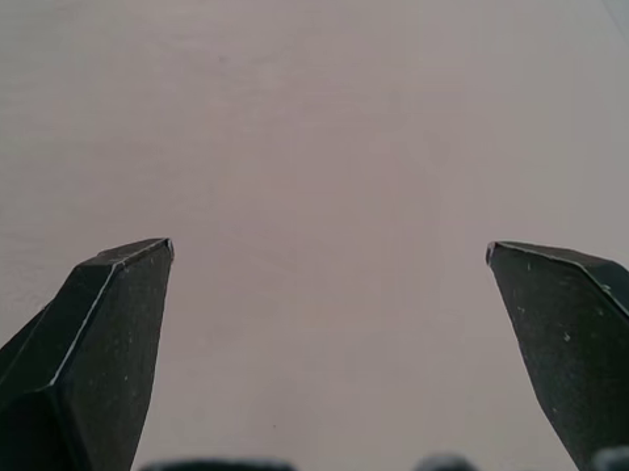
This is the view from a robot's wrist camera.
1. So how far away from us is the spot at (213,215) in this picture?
Approximately 20.3 cm
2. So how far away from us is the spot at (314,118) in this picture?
Approximately 23.1 cm
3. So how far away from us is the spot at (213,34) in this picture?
Approximately 22.6 cm
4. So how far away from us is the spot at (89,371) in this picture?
Approximately 6.5 cm
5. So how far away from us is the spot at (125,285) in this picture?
Approximately 7.7 cm
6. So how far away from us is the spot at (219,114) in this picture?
Approximately 21.7 cm
